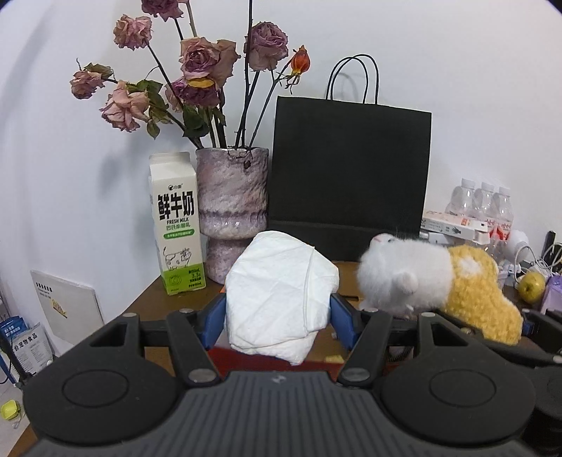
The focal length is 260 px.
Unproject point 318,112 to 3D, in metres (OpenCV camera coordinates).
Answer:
(0.060, -0.188, 0.374)

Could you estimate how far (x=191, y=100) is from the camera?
0.30 m

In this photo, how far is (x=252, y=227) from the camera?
16.94 inches

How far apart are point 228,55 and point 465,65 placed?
520 mm

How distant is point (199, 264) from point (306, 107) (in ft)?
1.03

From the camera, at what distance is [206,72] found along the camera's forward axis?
0.899ft

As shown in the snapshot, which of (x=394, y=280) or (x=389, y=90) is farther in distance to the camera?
(x=389, y=90)

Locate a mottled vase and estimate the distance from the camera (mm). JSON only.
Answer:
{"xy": [232, 207], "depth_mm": 407}

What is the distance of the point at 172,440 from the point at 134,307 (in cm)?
41.3

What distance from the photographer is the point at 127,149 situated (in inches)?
20.68

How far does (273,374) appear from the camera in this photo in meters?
0.06

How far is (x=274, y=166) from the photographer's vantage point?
40.4cm

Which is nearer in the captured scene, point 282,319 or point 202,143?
point 282,319

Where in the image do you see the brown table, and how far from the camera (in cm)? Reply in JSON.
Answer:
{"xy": [148, 299], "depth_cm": 40.2}

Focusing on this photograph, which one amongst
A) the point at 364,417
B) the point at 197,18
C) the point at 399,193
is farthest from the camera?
the point at 197,18

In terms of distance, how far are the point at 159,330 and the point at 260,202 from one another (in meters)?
0.35

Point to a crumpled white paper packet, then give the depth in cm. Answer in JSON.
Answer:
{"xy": [281, 299], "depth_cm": 14.7}

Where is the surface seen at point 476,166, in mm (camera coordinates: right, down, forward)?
(447, -153, 457)

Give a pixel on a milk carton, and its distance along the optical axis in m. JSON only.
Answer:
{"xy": [177, 225], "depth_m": 0.397}

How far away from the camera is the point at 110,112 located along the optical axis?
0.27 metres

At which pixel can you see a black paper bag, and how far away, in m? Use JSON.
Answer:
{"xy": [351, 176], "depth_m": 0.393}

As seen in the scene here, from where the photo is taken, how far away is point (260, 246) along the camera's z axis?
18.7cm
